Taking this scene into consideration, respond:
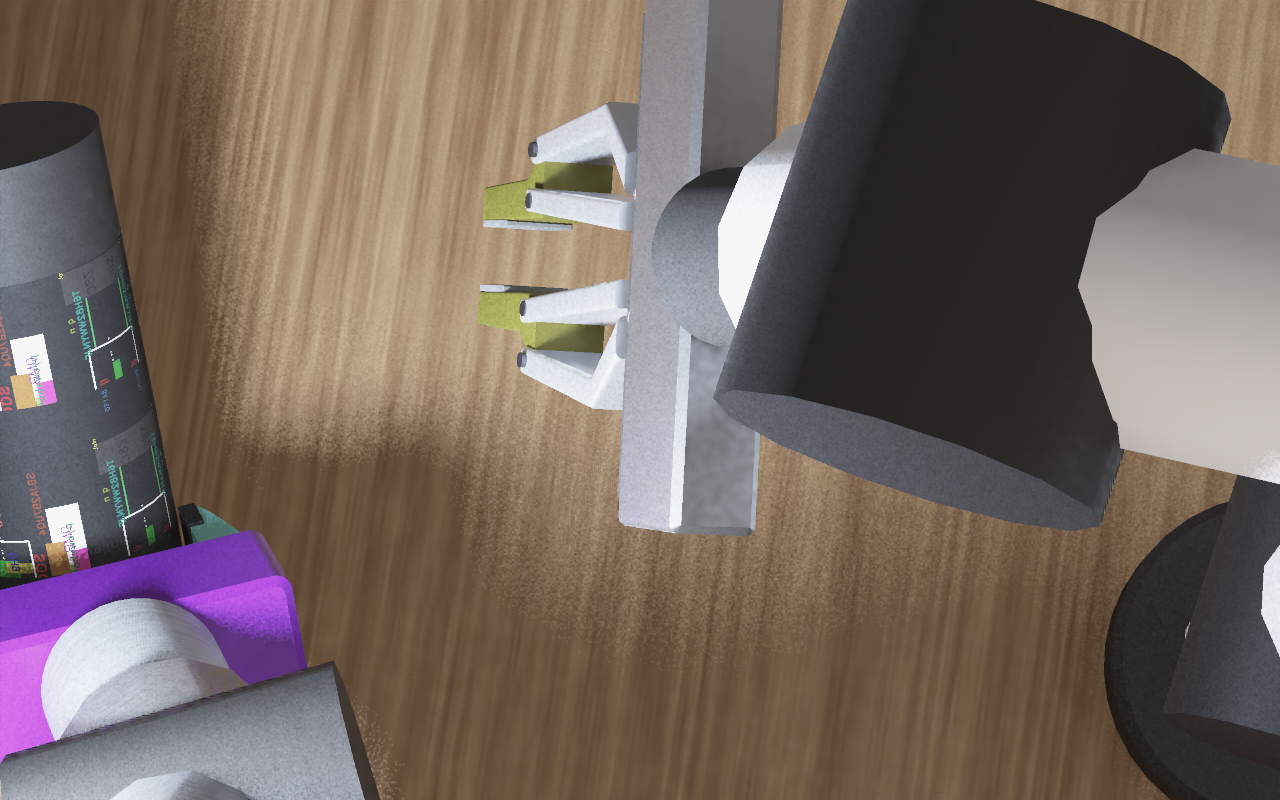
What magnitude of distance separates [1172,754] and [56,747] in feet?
1.634

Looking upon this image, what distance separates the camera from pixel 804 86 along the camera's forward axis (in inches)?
65.81

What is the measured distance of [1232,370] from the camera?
97.5 cm

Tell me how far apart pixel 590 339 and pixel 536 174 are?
0.167 ft

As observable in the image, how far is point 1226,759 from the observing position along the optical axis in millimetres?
1593

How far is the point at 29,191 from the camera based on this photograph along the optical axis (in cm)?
142.5

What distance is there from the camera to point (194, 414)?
1.653 metres

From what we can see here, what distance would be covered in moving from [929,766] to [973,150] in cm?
68.0

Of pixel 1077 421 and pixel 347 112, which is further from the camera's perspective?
pixel 347 112

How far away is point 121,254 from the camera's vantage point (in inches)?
57.68

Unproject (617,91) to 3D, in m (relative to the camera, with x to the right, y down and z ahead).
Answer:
(-0.009, -0.119, 1.672)

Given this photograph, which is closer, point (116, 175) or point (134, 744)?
point (134, 744)

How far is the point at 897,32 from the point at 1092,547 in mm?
670

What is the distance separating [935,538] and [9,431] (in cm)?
37.8

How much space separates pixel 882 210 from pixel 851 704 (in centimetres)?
67.0

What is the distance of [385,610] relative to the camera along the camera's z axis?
1640 millimetres

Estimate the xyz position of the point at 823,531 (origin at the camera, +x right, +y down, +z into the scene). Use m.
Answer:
(0.070, 0.050, 1.644)

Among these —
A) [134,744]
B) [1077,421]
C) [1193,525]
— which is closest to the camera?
[1077,421]

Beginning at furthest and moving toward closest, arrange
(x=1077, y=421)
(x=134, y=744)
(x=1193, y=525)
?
1. (x=1193, y=525)
2. (x=134, y=744)
3. (x=1077, y=421)

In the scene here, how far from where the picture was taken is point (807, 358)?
38.56 inches

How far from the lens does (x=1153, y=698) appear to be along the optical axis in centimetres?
159.7

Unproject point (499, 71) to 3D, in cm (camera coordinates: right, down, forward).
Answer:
(-5.4, -12.7, 167.4)

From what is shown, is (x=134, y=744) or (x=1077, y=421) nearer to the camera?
(x=1077, y=421)
